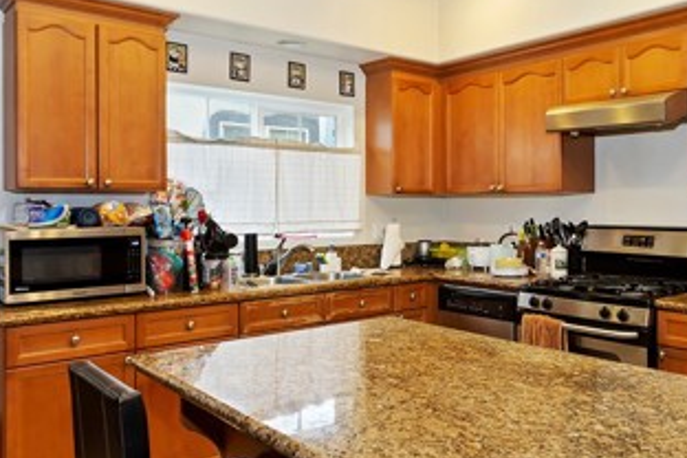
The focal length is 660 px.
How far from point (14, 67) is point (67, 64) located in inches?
8.0

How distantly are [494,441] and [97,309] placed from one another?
2.29m

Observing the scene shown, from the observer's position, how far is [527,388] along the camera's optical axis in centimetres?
151

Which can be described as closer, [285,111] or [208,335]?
[208,335]

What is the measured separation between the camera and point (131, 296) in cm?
333

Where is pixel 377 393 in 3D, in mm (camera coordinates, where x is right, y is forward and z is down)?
(88, 1541, 372)

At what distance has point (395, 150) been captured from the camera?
14.2 ft

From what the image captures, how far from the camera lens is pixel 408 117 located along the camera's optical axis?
172 inches

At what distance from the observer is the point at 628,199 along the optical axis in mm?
3619

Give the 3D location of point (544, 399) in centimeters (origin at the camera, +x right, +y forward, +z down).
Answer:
(45, 142, 38)

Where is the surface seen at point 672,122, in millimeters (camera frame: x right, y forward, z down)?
(1640, 3023, -532)

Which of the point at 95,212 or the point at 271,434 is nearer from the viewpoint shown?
the point at 271,434

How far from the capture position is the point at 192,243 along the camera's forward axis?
360cm

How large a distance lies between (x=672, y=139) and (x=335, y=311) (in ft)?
6.87

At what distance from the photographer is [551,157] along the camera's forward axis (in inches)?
145

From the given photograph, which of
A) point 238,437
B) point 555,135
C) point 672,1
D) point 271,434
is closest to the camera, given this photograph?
point 271,434

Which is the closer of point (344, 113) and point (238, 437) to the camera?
point (238, 437)

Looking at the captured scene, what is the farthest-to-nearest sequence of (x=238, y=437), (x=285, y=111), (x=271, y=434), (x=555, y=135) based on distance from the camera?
1. (x=285, y=111)
2. (x=555, y=135)
3. (x=238, y=437)
4. (x=271, y=434)

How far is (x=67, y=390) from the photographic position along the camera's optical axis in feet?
9.98

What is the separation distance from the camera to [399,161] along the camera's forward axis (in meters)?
4.34

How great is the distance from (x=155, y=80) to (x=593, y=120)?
2232mm

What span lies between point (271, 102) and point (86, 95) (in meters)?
1.21

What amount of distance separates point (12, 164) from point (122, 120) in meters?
0.49
